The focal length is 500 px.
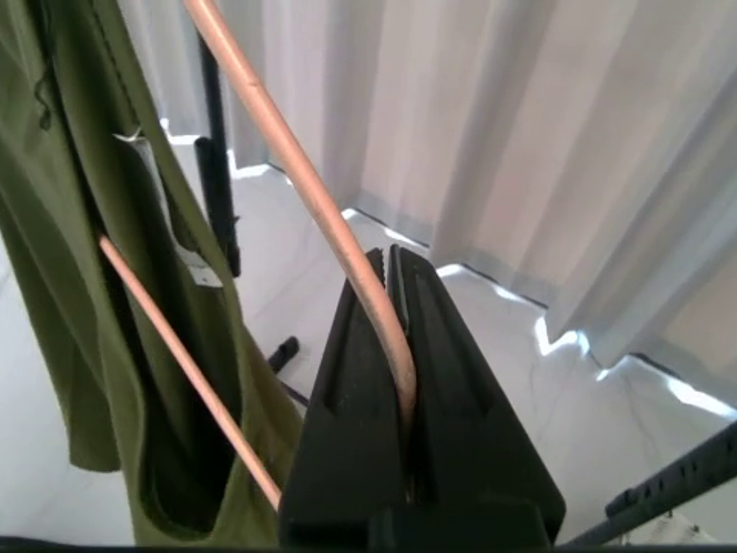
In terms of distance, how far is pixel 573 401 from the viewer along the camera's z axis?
1333mm

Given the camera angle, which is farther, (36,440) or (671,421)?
(671,421)

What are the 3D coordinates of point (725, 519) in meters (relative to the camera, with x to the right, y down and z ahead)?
(0.835, 0.571, 1.190)

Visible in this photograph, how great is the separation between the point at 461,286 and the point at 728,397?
0.754 m

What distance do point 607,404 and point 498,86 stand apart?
86.3cm

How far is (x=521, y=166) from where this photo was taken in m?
1.289

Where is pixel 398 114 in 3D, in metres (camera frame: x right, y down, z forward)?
(0.082, -0.454, 1.399)

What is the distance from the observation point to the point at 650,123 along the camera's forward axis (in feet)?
3.474

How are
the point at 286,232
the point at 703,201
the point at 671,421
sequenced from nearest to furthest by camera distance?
the point at 703,201 → the point at 671,421 → the point at 286,232

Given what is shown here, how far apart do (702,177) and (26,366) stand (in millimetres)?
1634

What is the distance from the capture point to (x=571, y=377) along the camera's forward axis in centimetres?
138.3

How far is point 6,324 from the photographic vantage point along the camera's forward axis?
51.71 inches

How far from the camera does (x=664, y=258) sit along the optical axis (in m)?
1.162

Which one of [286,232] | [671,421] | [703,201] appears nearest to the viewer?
[703,201]

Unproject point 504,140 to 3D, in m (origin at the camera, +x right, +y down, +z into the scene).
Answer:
(0.340, -0.342, 1.269)

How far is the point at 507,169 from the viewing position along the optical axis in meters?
1.316

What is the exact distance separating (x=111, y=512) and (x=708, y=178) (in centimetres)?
143.0

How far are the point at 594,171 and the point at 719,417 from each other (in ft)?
2.490

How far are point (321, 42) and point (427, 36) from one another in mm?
282

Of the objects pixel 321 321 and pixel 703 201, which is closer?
pixel 703 201

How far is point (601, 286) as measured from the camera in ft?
4.256

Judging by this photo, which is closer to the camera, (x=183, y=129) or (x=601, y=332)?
(x=601, y=332)

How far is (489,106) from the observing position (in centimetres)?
120.3
